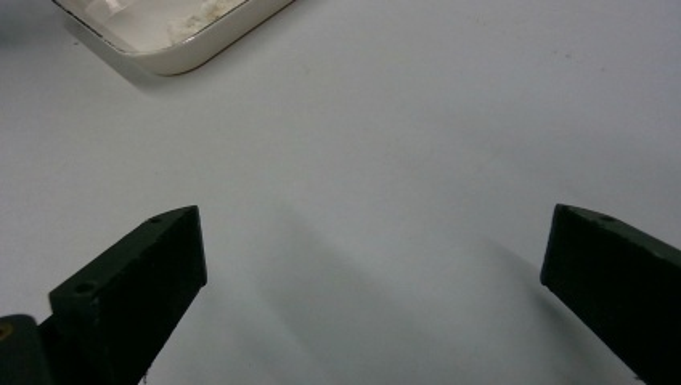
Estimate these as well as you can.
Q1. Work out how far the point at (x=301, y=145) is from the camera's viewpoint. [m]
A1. The point at (x=301, y=145) has a depth from the camera of 0.144m.

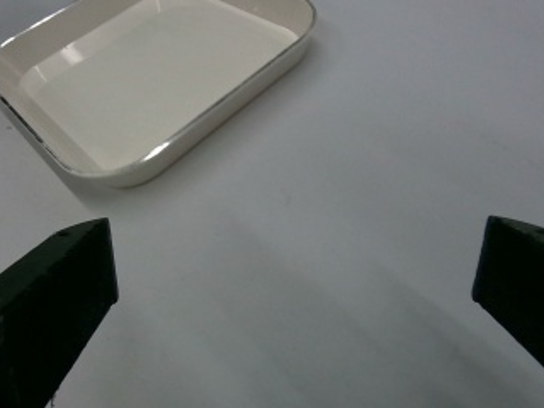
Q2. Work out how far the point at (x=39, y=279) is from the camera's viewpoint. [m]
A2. The point at (x=39, y=279) has a depth from the camera of 0.062m.

